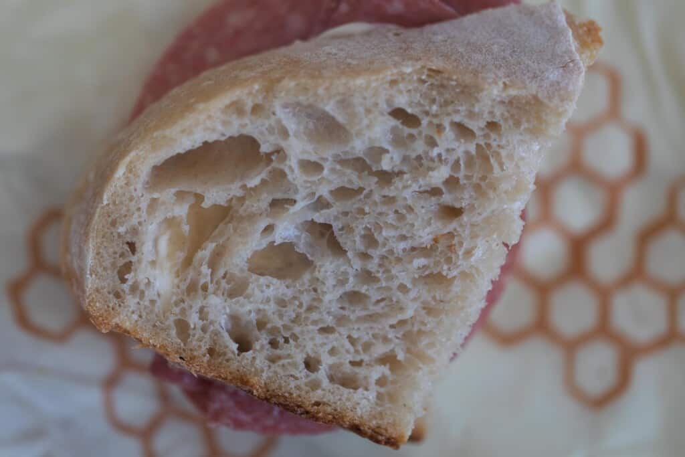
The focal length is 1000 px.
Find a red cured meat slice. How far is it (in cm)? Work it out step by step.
Pixel: (235, 404)
Opposite edges: (150, 369), (334, 429)
Span in pixels = √((334 − 150)² + (429 − 369)²) = 194 px
True span ≈ 4.2 cm
Depth = focal length × true span / span in pixels = 1000 × 4.2 / 194 = 21.6 cm
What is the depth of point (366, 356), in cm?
18.7
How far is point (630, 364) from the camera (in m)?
0.24
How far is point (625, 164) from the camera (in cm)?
23.9
